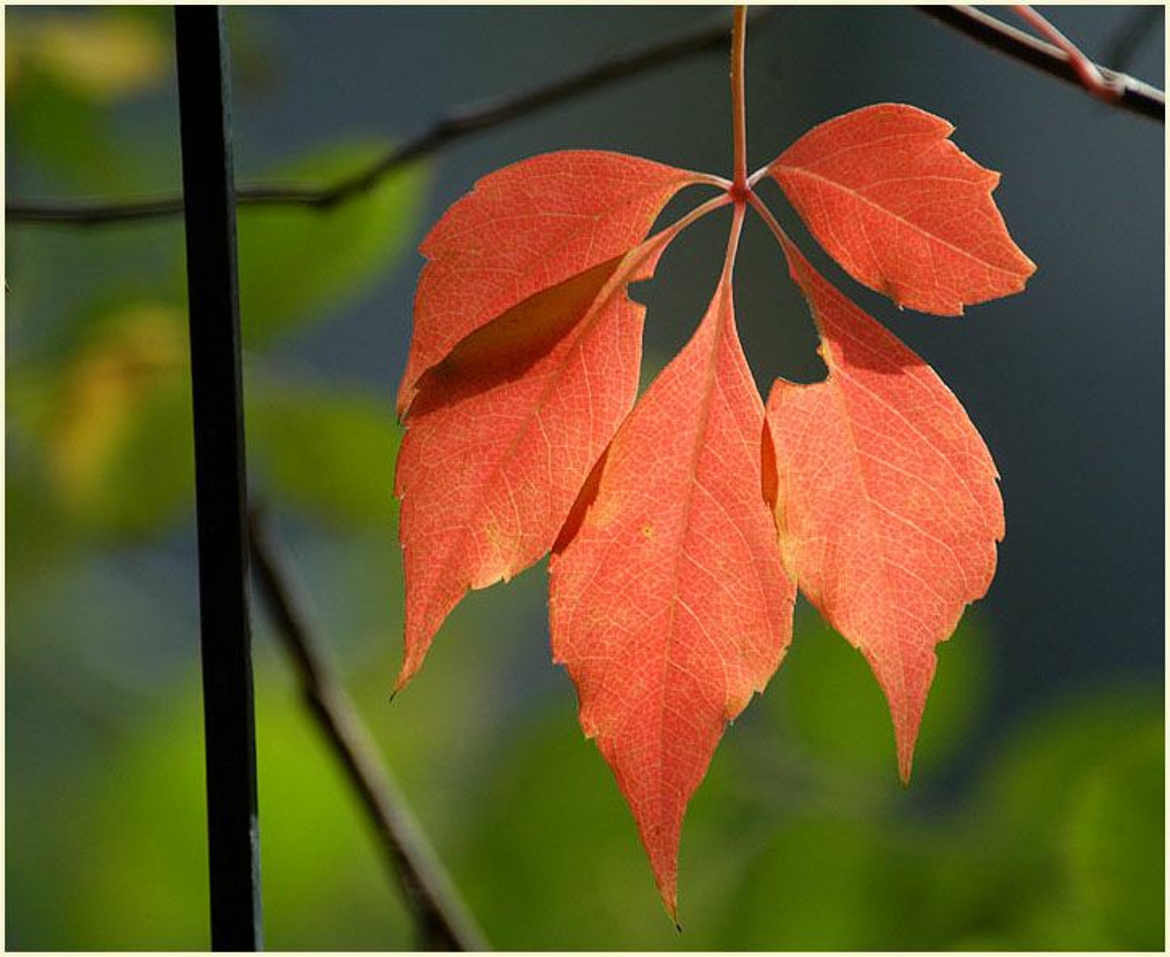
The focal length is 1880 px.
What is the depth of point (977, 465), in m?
0.226
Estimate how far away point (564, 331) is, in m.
0.230
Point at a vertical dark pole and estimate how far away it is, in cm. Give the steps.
Pixel: (220, 478)
Edges: (200, 7), (239, 949)
Size in pixels = √((239 − 200)² + (949 − 7)²) = 943 px
Actual size ≈ 10.2 cm
Depth = focal length × actual size / size in pixels = 1880 × 10.2 / 943 = 20.3 cm
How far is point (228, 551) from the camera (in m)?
0.203
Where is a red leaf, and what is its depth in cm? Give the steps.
Pixel: (675, 581)
Edges: (670, 911), (738, 223)
Size in pixels = √((738 − 670)² + (911 − 223)²) = 691 px
Actual size ≈ 8.5 cm
Depth = focal length × actual size / size in pixels = 1880 × 8.5 / 691 = 23.1 cm
